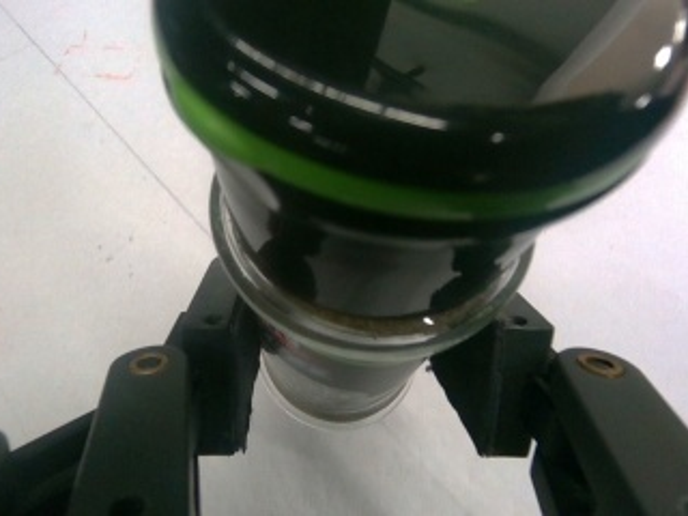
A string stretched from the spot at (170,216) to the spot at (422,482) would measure 136 mm.
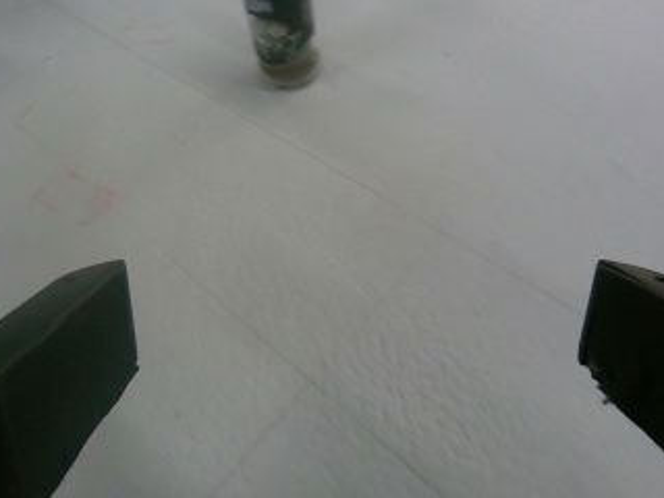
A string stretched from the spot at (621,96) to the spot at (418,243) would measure 153 mm.
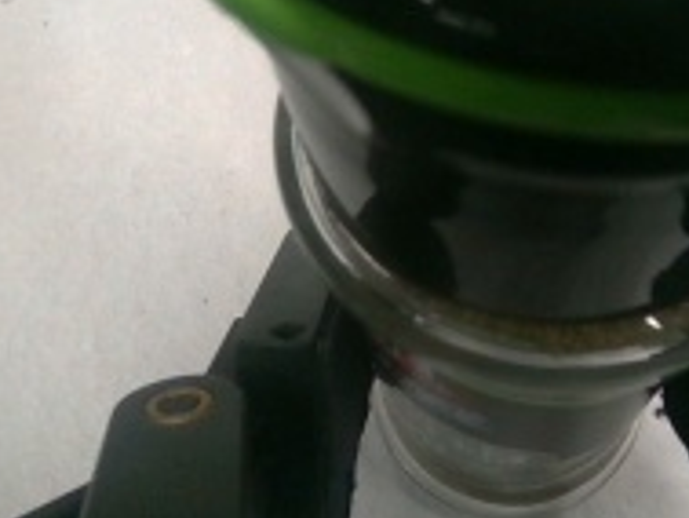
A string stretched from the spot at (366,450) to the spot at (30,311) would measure 69 mm.
